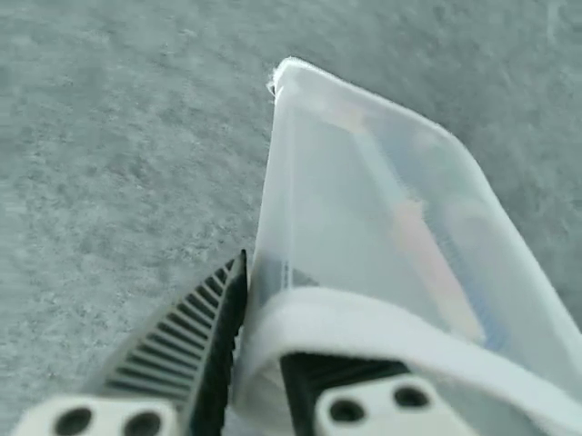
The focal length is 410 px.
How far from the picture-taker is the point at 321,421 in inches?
2.80

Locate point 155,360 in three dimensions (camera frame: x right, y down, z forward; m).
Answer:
(-0.029, 0.030, 0.088)

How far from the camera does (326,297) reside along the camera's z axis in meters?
0.106

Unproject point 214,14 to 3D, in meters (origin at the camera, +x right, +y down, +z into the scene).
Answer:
(-0.049, -0.132, 0.265)

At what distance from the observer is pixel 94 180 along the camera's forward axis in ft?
0.852

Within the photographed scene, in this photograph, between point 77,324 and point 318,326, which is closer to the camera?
point 318,326

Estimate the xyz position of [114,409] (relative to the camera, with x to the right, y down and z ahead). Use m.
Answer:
(-0.031, 0.033, 0.072)

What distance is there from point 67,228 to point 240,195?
0.110 metres

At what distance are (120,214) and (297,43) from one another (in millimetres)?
161

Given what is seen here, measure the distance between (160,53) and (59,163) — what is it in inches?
3.71

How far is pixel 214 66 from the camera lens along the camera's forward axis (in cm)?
26.6

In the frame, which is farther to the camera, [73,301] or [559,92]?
[559,92]

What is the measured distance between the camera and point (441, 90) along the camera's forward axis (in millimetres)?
285

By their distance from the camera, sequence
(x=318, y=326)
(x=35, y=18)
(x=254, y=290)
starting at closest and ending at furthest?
(x=318, y=326), (x=254, y=290), (x=35, y=18)

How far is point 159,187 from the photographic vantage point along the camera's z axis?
264 millimetres

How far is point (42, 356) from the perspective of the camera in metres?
0.259

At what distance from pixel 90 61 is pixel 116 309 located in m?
0.157

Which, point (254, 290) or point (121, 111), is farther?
point (121, 111)

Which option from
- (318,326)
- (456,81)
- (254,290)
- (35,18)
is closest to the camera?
(318,326)

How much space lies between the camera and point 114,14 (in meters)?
0.258

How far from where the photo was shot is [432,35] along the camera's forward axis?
0.932 feet

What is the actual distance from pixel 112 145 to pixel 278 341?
0.692ft

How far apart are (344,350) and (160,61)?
0.774 feet
